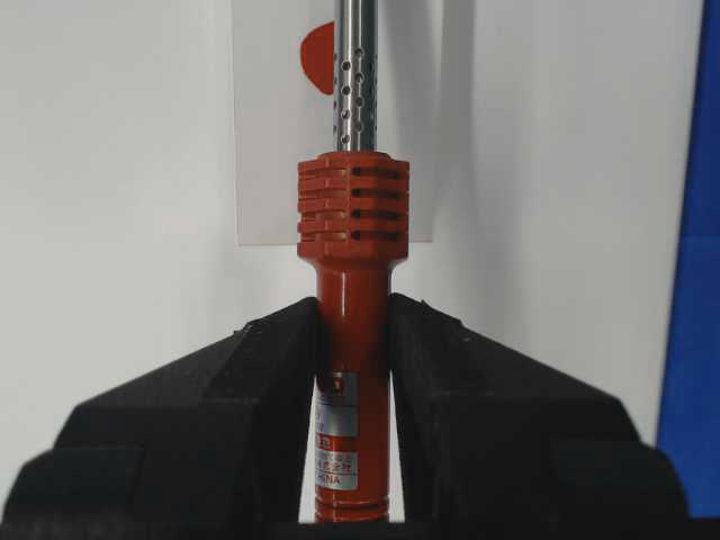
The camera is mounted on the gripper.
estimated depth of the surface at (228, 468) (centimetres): 7.2
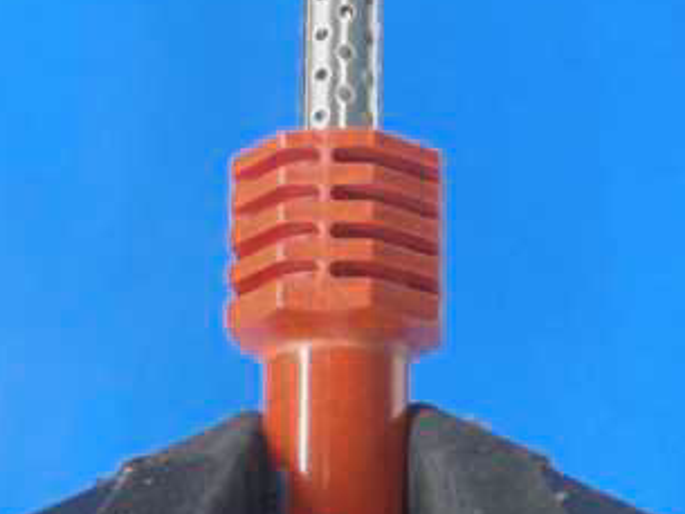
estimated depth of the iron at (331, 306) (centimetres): 15.1
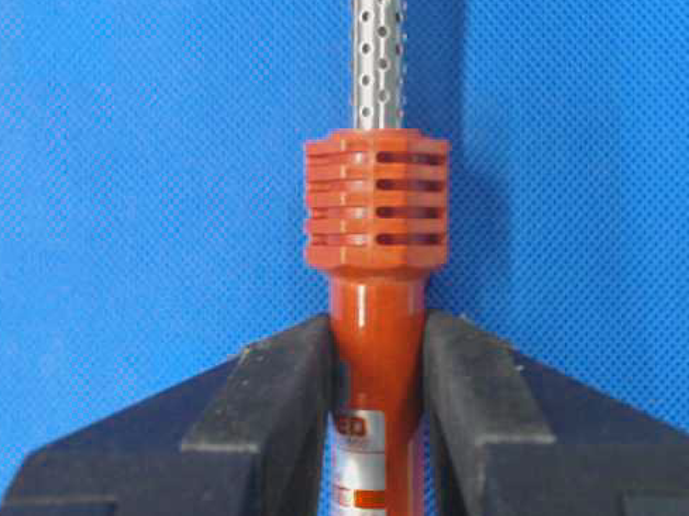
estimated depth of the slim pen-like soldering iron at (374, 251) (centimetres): 14.6
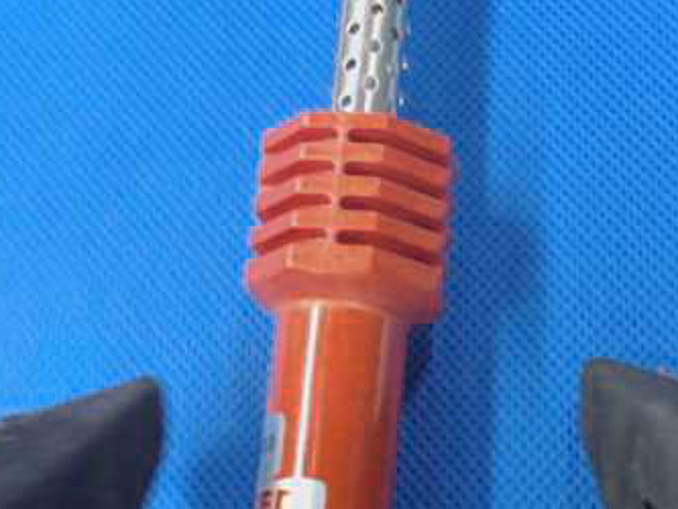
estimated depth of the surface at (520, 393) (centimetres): 15.8
